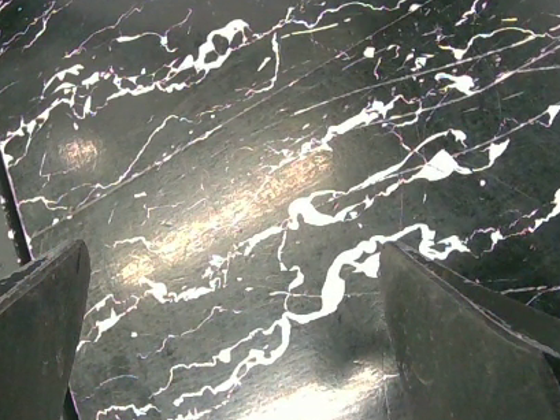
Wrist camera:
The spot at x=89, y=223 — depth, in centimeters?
34.6cm from the camera.
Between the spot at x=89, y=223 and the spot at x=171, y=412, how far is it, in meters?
About 0.130m.
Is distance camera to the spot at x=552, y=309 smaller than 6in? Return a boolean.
false
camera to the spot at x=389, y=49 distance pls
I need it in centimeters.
The spot at x=389, y=49 sits about 31.2cm away.
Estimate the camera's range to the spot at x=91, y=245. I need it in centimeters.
Maybe 34.2cm.
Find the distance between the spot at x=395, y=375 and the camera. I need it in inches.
10.9in from the camera.
